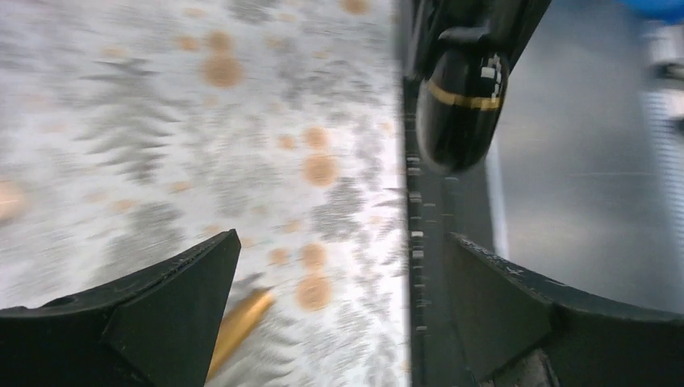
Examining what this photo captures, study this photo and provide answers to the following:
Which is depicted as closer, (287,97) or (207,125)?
(207,125)

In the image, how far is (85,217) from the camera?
0.355 meters

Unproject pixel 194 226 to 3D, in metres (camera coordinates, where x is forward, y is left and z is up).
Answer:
(0.379, 0.163, -0.033)

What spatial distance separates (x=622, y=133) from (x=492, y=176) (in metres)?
0.282

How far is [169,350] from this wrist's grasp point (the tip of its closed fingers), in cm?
7.6

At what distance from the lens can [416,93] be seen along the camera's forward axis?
1.611 feet

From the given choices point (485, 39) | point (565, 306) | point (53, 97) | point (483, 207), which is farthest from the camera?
point (483, 207)

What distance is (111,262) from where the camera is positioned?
13.84 inches

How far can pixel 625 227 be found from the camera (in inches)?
20.84

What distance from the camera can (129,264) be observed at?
355 mm

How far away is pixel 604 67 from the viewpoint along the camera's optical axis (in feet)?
1.967

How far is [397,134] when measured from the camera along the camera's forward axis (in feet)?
1.536

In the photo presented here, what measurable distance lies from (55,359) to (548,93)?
65.2 cm

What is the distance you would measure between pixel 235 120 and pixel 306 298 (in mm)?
226

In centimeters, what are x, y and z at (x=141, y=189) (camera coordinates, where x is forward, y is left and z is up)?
(37.4, 22.0, 0.9)

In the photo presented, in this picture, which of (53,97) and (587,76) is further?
(587,76)

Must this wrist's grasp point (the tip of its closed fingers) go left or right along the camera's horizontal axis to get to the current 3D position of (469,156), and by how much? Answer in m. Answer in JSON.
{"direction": "right", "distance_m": 0.043}

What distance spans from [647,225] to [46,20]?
0.865 meters

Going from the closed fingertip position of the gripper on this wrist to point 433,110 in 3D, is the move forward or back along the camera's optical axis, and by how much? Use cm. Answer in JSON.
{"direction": "back", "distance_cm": 4.0}

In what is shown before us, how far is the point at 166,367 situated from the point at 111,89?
1.331 ft

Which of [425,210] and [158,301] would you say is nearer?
[158,301]

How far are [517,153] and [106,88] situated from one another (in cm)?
54.1

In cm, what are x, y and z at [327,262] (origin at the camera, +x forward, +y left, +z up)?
(40.7, 1.9, -7.6)

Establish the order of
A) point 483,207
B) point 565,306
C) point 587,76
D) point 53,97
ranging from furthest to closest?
point 587,76
point 483,207
point 53,97
point 565,306

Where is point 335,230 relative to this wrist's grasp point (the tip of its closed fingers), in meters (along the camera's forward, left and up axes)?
(0.269, 0.007, -0.021)

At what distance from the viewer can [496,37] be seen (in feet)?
0.358

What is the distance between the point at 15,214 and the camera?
340 millimetres
